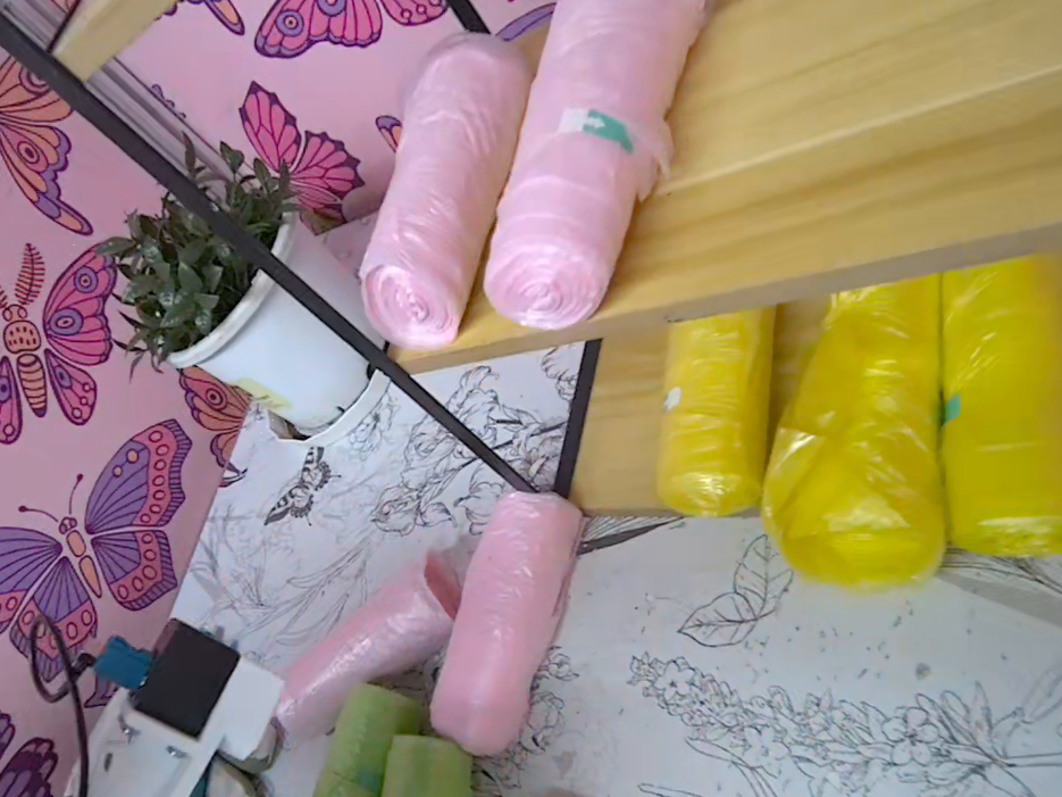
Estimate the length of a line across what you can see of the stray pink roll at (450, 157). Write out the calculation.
True span ~ 14.0 cm
Edge pixels: (401, 344), (483, 35)
Apparent span = sqrt((483 - 401)**2 + (344 - 35)**2) = 320 px
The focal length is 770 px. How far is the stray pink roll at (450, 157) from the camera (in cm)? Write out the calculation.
Distance = focal length * true span / apparent span = 770 * 14.0 / 320 = 33.7 cm
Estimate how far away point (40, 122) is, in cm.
73.6
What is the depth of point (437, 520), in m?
0.557
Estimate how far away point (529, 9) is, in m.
0.617
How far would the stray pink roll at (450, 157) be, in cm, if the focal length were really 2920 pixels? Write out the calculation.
Distance = focal length * true span / apparent span = 2920 * 14.0 / 320 = 127.8 cm
